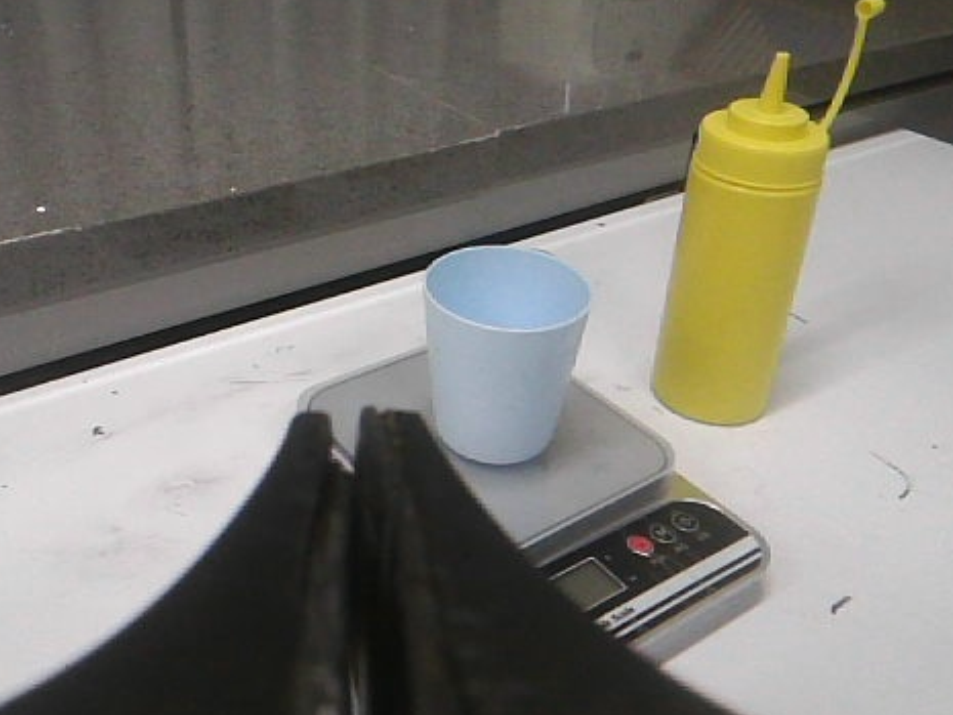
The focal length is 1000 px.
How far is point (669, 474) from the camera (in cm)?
47.7
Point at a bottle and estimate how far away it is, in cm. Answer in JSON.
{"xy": [759, 156], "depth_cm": 49.2}
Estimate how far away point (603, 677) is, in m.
0.067
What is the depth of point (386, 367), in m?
0.544
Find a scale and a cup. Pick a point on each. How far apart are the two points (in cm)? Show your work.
Scale: pixel (640, 548), depth: about 45.0 cm
Cup: pixel (505, 306), depth: about 48.5 cm
Difference in the image plane: about 11.9 cm
Depth difference = 48.5 - 45.0 = 3.5 cm
Distance = sqrt(difference in the image plane^2 + depth difference^2) = sqrt(11.9^2 + 3.5^2) = 12.4 cm
